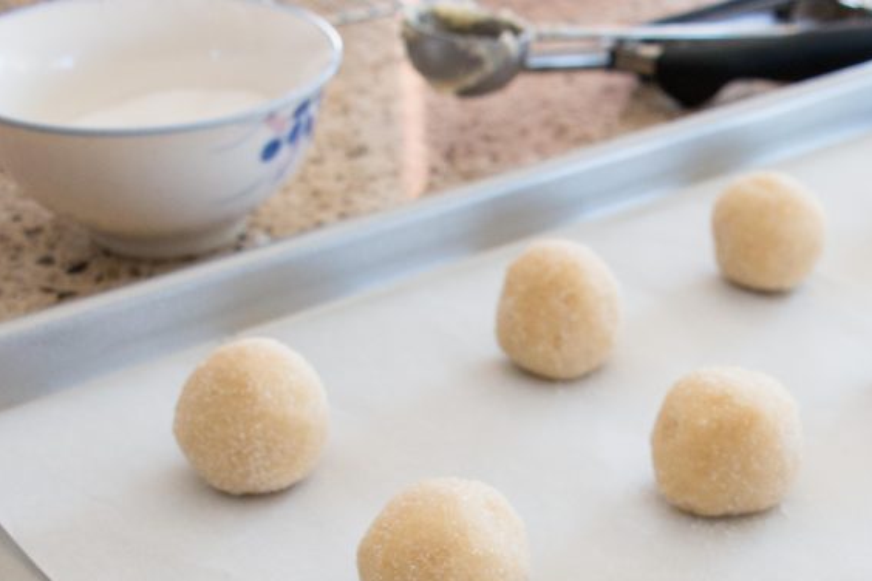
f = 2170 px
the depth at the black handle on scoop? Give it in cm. 67.8
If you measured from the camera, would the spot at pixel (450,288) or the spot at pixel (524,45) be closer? spot at pixel (450,288)
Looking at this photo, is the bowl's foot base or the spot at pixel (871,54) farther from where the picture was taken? spot at pixel (871,54)
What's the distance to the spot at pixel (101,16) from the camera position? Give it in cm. 60.5
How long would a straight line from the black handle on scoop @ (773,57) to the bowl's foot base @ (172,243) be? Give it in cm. 20.3
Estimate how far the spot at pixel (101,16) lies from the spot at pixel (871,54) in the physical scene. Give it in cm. 23.7
